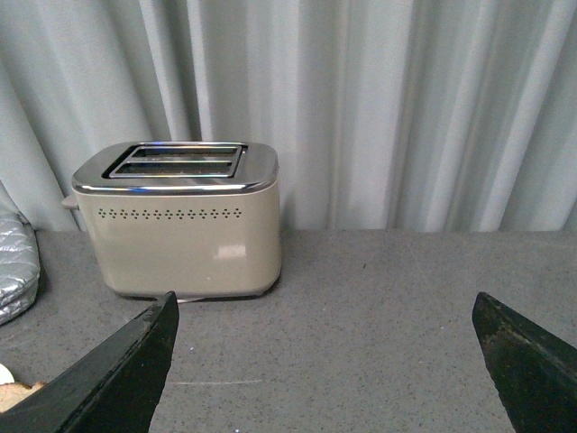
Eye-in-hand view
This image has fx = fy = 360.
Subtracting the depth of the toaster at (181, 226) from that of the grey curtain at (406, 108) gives 14.3 cm.
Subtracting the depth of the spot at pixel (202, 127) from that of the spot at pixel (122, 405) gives -51.0 cm.
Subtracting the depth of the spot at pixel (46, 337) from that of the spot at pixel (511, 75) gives 10.2 cm.
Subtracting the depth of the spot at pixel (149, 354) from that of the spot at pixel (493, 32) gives 42.0 cm.
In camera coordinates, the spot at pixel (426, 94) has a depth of 58.4 cm.
